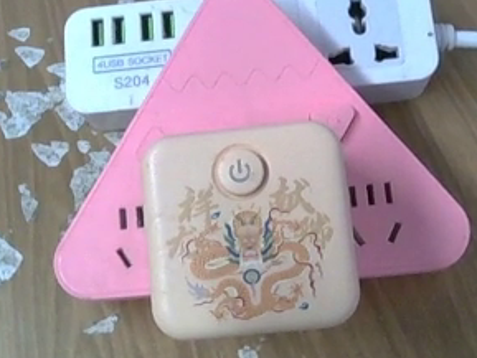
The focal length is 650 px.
Question: If you index the photo as a matrix with rows counted from the top, does the beige cube plug at (251,253) sit in an earlier row than the white power strip at (368,23)?
Answer: No.

Question: A gripper sweeps horizontally across the image from the left edge to the right edge. Which does it pass first, the pink socket block at (245,68) or the white power strip at (368,23)?
Answer: The pink socket block.

Question: A mislabeled point sits on the white power strip at (368,23) although it was supposed to mark the pink socket block at (245,68). Is the mistake an offset to the left or right?
Answer: Right.

Question: If the photo were read like a map with north at the top, which of the white power strip at (368,23) or the beige cube plug at (251,253) would be further south?
Answer: The beige cube plug.

Question: First claim: the white power strip at (368,23) is not nearer the camera than the beige cube plug at (251,253). Second claim: the beige cube plug at (251,253) is not nearer the camera than the white power strip at (368,23). Which is mistaken, the second claim or the first claim?
Answer: The second claim.

